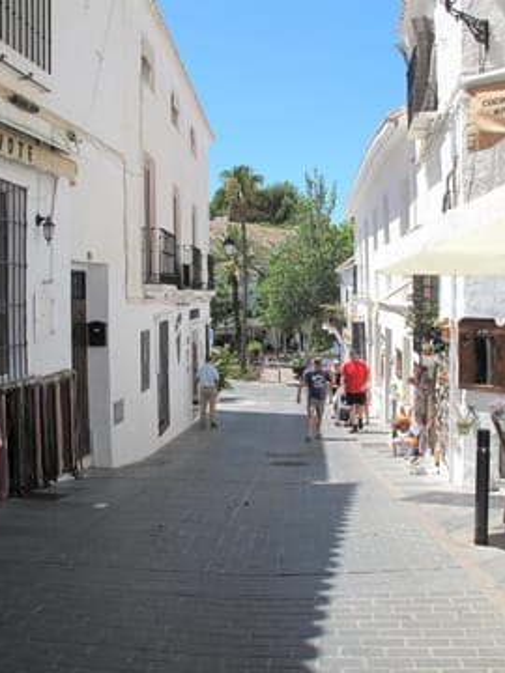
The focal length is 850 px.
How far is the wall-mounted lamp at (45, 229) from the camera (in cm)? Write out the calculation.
Opposite edges: (35, 214), (52, 240)
Real span ≈ 34.6 cm
Apparent span = √((52 − 35)² + (240 − 214)²) = 31 px
Distance from the camera = focal length × real span ÷ apparent span = 850 × 34.6 ÷ 31 = 948.7 cm
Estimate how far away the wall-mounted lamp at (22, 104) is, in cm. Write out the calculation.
Opposite edges: (9, 95), (38, 112)
Real span ≈ 34.6 cm
Apparent span = √((38 − 9)² + (112 − 95)²) = 34 px
Distance from the camera = focal length × real span ÷ apparent span = 850 × 34.6 ÷ 34 = 865.0 cm
